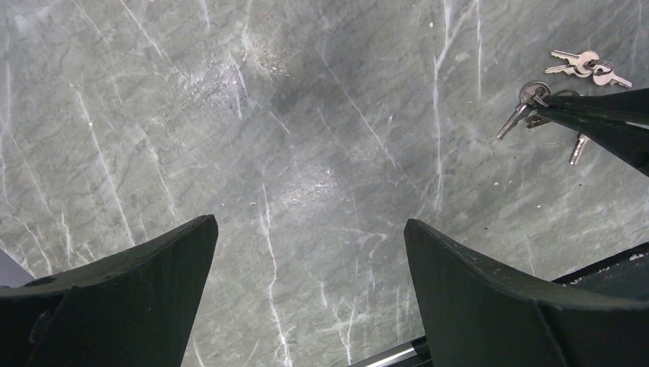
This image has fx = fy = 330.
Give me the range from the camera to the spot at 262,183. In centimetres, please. 24.0 centimetres.
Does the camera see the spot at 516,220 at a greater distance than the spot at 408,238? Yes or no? Yes.
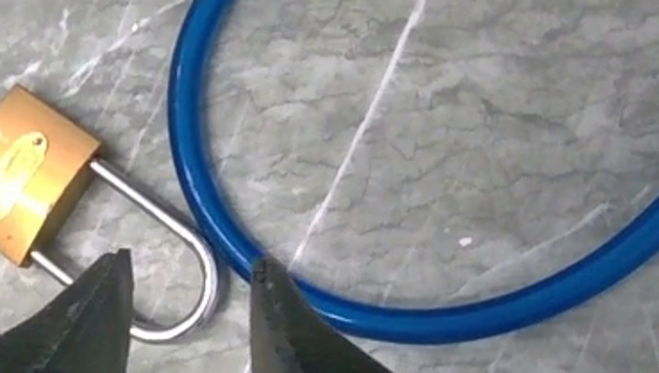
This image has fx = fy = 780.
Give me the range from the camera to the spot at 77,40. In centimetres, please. 30.1 centimetres.
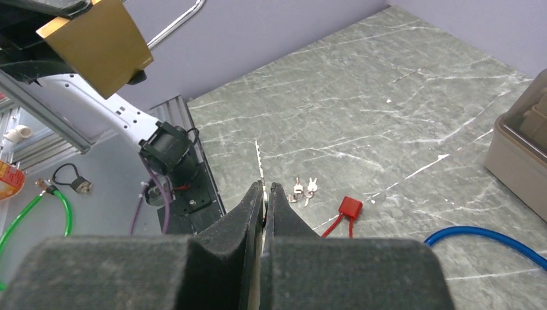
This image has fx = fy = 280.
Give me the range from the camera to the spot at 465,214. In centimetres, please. 46.2 centimetres.
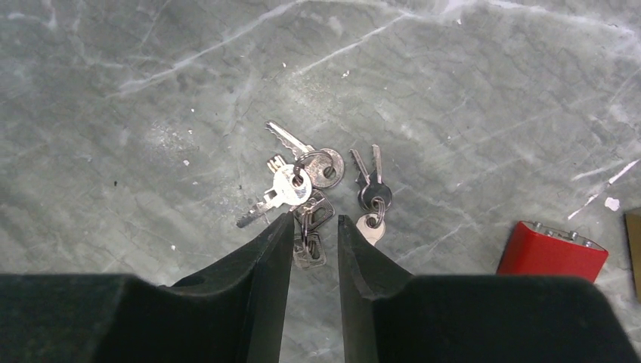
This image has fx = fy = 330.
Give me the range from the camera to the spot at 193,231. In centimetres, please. 16.7 centimetres.
